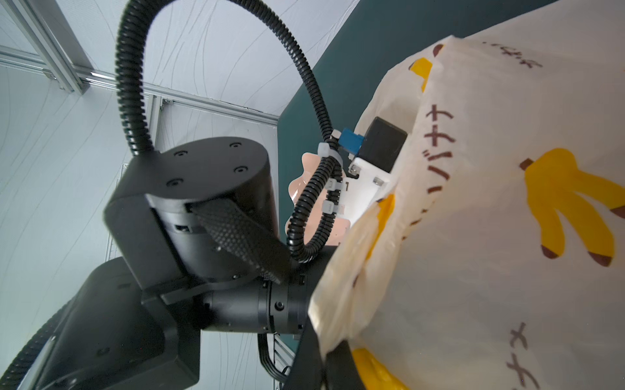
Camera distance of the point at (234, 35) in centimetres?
54.1 cm

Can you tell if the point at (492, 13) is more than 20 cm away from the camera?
yes

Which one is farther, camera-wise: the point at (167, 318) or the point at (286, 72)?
the point at (286, 72)

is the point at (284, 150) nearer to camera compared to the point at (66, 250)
no

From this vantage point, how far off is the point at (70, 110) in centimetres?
58.4 cm

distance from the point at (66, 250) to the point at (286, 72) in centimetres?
70.6 cm

